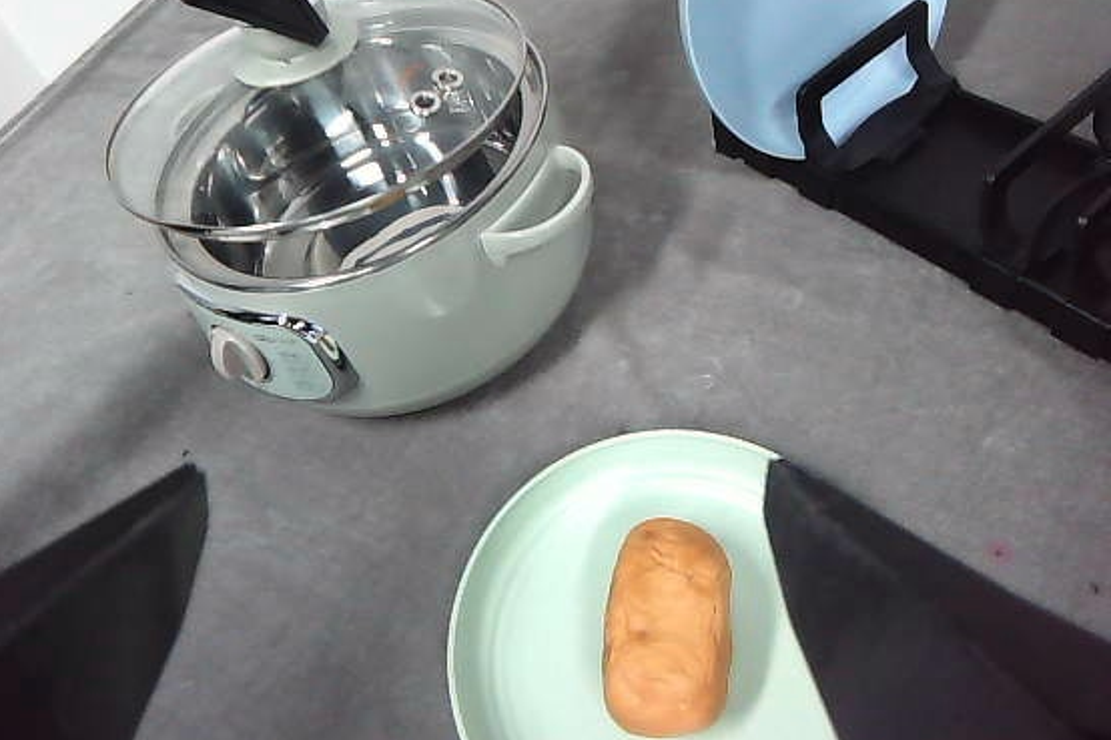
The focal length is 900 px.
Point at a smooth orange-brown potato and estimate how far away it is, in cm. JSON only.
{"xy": [666, 622], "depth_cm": 37.1}
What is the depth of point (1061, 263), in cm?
46.8
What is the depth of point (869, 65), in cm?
56.7
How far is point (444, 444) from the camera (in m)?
0.524
